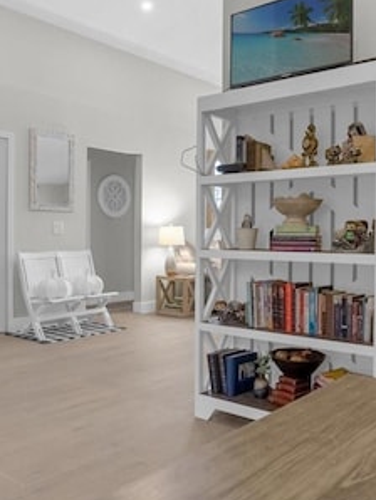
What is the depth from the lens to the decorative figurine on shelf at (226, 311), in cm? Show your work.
Edges: (210, 313), (246, 313)
True size across the line of sight ≈ 19.1 cm
Apparent size = 246 - 210 = 36 px
Focal length ≈ 540 px
Depth = focal length * true size / apparent size = 540 * 19.1 / 36 = 286.5 cm
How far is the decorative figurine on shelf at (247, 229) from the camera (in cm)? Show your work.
Edges: (247, 213), (245, 250)
True size across the line of sight ≈ 20.0 cm
Apparent size = sqrt((247 - 245)^2 + (250 - 213)^2) = 37 px
Depth = focal length * true size / apparent size = 540 * 20.0 / 37 = 291.9 cm
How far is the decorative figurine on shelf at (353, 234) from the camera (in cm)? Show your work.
Edges: (333, 240), (373, 240)
True size across the line of sight ≈ 18.8 cm
Apparent size = 373 - 333 = 40 px
Depth = focal length * true size / apparent size = 540 * 18.8 / 40 = 253.8 cm
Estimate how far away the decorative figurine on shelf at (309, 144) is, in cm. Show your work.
Edges: (309, 122), (309, 166)
True size across the line of sight ≈ 22.6 cm
Apparent size = 166 - 122 = 44 px
Depth = focal length * true size / apparent size = 540 * 22.6 / 44 = 277.4 cm
